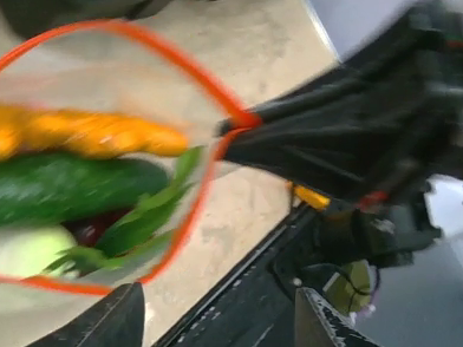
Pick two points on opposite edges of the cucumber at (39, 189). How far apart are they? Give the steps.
Real size ≈ 3.9 cm
Edge pixels: (35, 153), (44, 224)
Size in the image = √((44 - 35)² + (224 - 153)²) = 72 px
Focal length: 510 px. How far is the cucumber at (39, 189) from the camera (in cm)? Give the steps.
Distance = focal length × real size / size in the image = 510 × 3.9 / 72 = 27.6 cm
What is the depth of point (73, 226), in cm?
29.6
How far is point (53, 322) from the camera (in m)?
0.40
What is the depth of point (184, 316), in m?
0.49
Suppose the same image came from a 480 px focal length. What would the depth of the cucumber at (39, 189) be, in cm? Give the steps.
Distance = focal length × real size / size in the image = 480 × 3.9 / 72 = 26.0 cm
